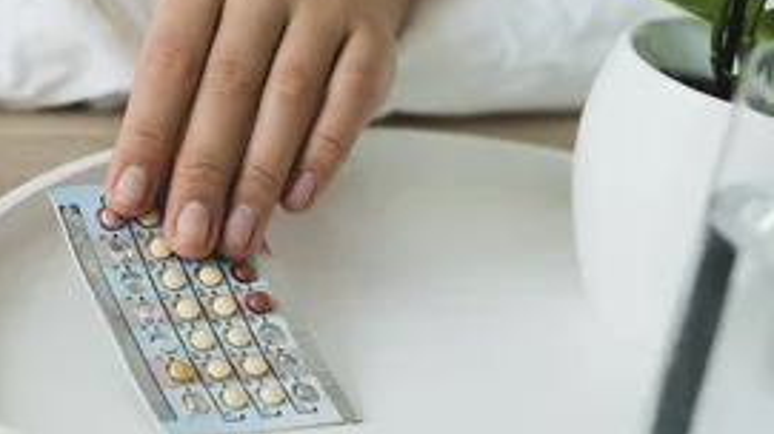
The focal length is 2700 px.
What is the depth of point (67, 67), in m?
0.814
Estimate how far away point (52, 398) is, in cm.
66.2
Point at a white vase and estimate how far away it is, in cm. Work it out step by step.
Position in the image: (646, 175)
Edge pixels: (626, 335), (669, 18)
Apparent span = √((669 − 626)² + (335 − 18)²) = 320 px
True span ≈ 8.5 cm
Distance = focal length × true span ÷ apparent span = 2700 × 8.5 ÷ 320 = 71.7 cm
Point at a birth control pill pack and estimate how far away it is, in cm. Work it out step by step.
Position in the image: (198, 329)
Edge pixels: (52, 201), (352, 424)
Apparent span = √((352 − 52)² + (424 − 201)²) = 374 px
True span ≈ 9.5 cm
Distance = focal length × true span ÷ apparent span = 2700 × 9.5 ÷ 374 = 68.6 cm
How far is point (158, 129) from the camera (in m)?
0.736
